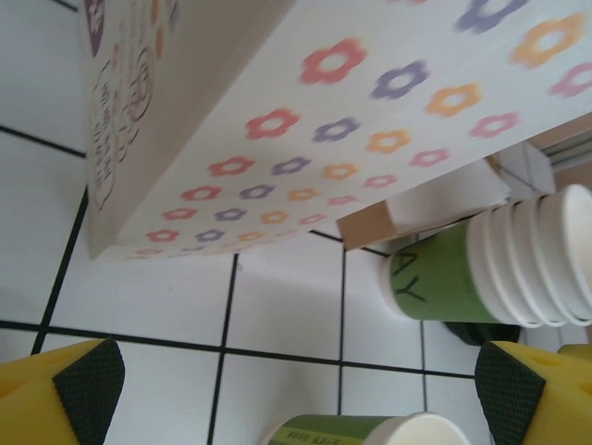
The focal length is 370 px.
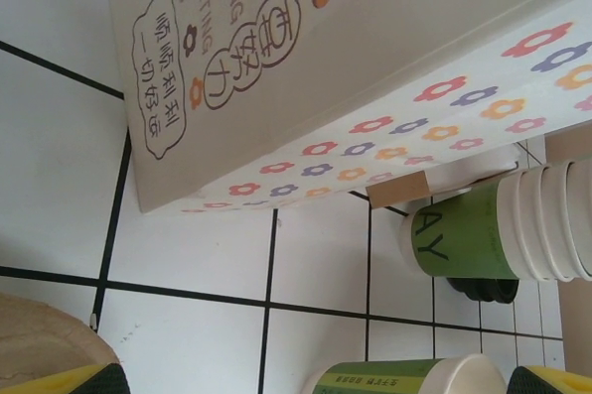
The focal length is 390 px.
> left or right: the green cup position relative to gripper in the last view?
right
